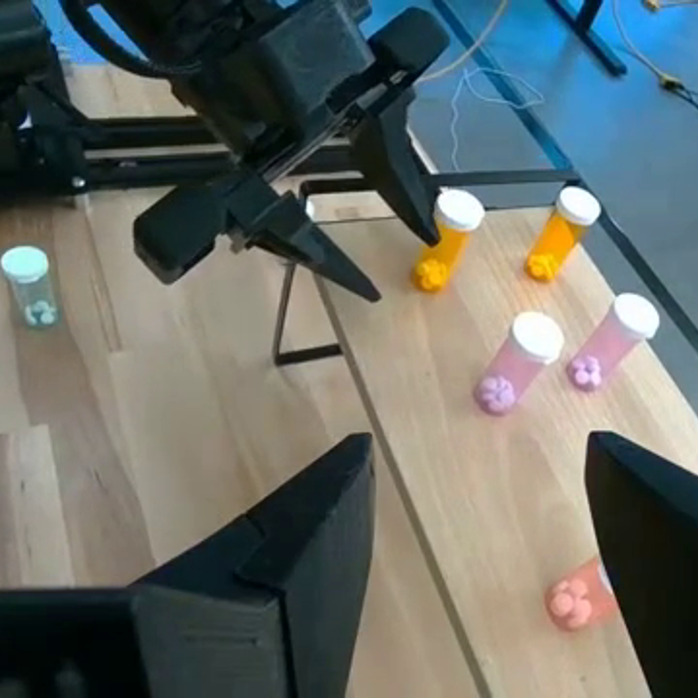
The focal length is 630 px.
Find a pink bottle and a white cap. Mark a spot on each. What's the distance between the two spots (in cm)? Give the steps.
Pink bottle: pixel (633, 320), depth ~ 32.8 cm
White cap: pixel (538, 336), depth ~ 30.0 cm
Difference across the image ~ 5.6 cm
Depth difference = 32.8 - 30.0 = 2.8 cm
Distance = sqrt(difference across the image**2 + depth difference**2) = sqrt(5.6**2 + 2.8**2) = 6.3 cm
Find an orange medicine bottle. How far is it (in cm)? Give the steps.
Pixel: (576, 210)
Edge pixels: (541, 279), (586, 191)
Apparent span = sqrt((586 - 541)**2 + (279 - 191)**2) = 99 px
True span ~ 6.3 cm
Depth = focal length * true span / apparent span = 630 * 6.3 / 99 = 40.1 cm
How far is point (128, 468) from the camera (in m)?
0.414
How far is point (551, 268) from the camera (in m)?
0.410
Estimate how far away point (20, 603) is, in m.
0.035
